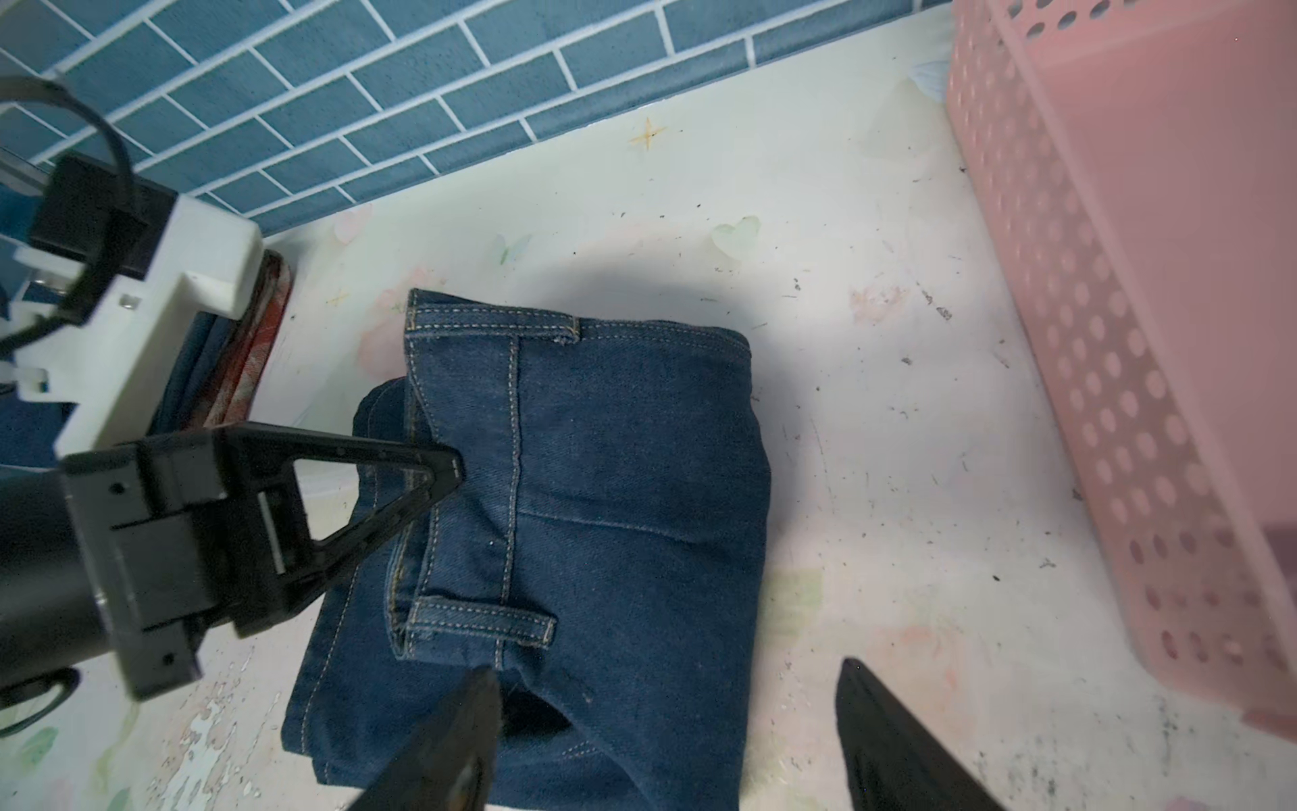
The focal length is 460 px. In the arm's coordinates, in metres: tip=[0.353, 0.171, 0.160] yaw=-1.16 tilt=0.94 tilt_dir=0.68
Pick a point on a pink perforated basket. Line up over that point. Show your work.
Pink perforated basket: pixel (1123, 108)
Going straight down, the gripper lands at: (757, 662)
Error right in the picture ≈ 0.225 m
Error up in the picture ≈ 0.256 m
Picture right, in the arm's axes = (cos(yaw), sin(yaw)) = (cos(-1.16), sin(-1.16)) = (0.399, -0.917)
Picture up, in the arm's axes = (-sin(yaw), cos(yaw)) = (0.917, 0.399)
Move = error right · picture right + error up · picture up = 0.225 · (0.399, -0.917) + 0.256 · (0.917, 0.399) = (0.325, -0.104) m
New position = tip + move = (0.353, 0.171) + (0.325, -0.104) = (0.678, 0.067) m
Length of the move = √(0.325² + (-0.104)²) = 0.341 m
Lined up to begin with (within 0.02 m)? 0.341 ≥ 0.02, so no
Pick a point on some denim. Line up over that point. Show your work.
Denim: pixel (578, 576)
Going straight down, the gripper lands at: (757, 662)
Error right in the picture ≈ -0.067 m
Error up in the picture ≈ 0.034 m
Picture right, in the arm's axes = (cos(yaw), sin(yaw)) = (cos(-1.16), sin(-1.16)) = (0.399, -0.917)
Picture up, in the arm's axes = (-sin(yaw), cos(yaw)) = (0.917, 0.399)
Move = error right · picture right + error up · picture up = -0.067 · (0.399, -0.917) + 0.034 · (0.917, 0.399) = (0.004, 0.075) m
New position = tip + move = (0.353, 0.171) + (0.004, 0.075) = (0.357, 0.246) m
Length of the move = √(0.004² + 0.075²) = 0.075 m
Lined up to begin with (within 0.02 m)? 0.075 ≥ 0.02, so no
